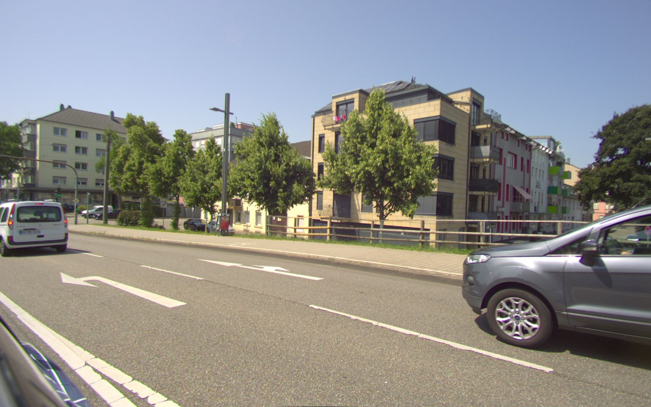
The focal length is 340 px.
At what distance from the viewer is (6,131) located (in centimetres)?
5359

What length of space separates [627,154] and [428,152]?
1251 inches

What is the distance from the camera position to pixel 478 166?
30046 mm

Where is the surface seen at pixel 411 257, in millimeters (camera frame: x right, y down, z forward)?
(2623, 1557, 9783)

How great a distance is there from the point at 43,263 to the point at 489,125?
94.7ft

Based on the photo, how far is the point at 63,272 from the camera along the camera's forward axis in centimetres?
812

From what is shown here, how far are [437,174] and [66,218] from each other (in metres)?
14.5

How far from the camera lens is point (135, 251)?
41.7ft

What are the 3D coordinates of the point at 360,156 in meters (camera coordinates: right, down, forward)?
(1.83, -2.03, 15.42)

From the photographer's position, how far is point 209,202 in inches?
1012

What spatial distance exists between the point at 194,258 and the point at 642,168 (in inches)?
1501

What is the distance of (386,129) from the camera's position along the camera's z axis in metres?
13.9

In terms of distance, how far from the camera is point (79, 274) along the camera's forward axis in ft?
25.7

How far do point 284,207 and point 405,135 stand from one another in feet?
25.1

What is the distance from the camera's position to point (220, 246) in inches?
534

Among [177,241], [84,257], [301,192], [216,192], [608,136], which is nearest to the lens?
[84,257]

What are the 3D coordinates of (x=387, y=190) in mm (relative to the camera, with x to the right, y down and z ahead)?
(2583, -453, 13023)

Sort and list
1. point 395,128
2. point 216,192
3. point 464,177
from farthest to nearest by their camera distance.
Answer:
point 464,177 > point 216,192 > point 395,128

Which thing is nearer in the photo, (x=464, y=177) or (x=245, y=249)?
(x=245, y=249)

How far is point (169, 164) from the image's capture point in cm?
2995

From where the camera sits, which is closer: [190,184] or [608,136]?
[190,184]

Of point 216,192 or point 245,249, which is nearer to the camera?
point 245,249

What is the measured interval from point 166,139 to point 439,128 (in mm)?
29131
